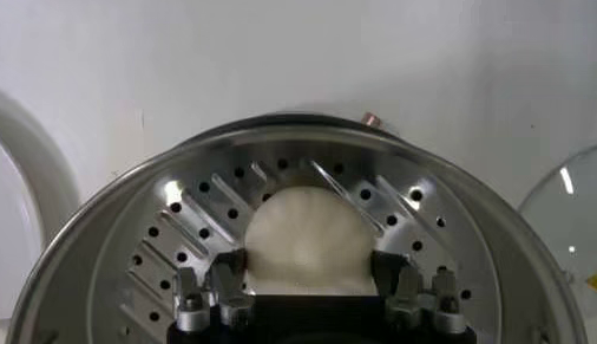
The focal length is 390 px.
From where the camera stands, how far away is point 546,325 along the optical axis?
213 millimetres

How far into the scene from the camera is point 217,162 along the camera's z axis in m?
0.243

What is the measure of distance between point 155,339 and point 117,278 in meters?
0.051

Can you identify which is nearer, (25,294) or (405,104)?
(25,294)

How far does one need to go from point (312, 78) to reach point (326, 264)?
0.696 ft

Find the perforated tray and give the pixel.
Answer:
(185,238)

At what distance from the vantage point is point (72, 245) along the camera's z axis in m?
0.198

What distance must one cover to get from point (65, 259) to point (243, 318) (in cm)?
11.2

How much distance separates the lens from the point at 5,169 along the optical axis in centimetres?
36.9

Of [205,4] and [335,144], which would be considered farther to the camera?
[205,4]

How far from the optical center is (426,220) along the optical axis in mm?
255

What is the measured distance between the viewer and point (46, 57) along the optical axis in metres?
0.368

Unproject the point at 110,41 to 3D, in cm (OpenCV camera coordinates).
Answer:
(-18.0, -12.4, 36.8)

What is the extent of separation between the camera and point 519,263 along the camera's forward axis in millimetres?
217

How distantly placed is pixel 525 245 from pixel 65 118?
1.303 feet

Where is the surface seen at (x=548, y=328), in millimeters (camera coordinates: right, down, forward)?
(134, 84, 212)

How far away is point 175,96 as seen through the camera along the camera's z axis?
1.245 ft
